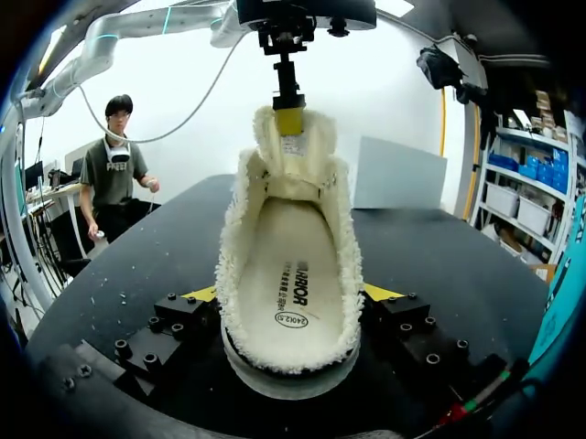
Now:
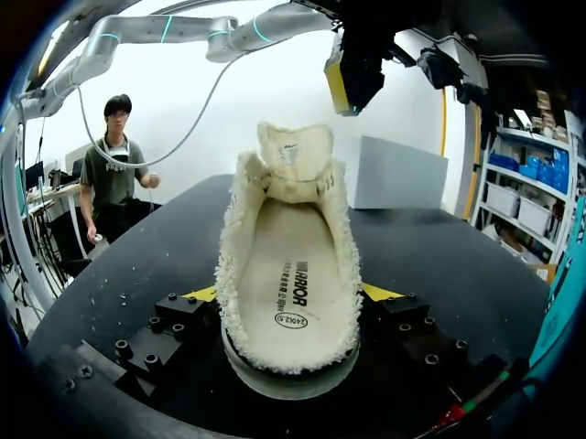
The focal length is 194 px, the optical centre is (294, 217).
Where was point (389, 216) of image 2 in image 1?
[389, 216]
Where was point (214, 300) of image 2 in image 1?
[214, 299]
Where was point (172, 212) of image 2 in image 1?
[172, 212]
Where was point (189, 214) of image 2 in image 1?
[189, 214]
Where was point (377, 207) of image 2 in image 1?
[377, 206]
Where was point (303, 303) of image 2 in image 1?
[303, 302]
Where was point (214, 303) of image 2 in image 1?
[214, 302]
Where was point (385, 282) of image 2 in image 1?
[385, 281]
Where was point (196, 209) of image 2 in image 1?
[196, 209]
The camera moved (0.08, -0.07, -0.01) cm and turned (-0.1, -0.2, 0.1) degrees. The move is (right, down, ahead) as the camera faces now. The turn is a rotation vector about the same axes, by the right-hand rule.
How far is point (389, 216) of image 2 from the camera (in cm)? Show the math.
Same point in image 1: (389, 216)
Lens distortion: too large to triangulate
Depth ≈ 33.6 cm
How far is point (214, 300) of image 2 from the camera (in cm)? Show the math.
Same point in image 1: (214, 299)
Lens distortion: too large to triangulate
Depth ≈ 8.8 cm
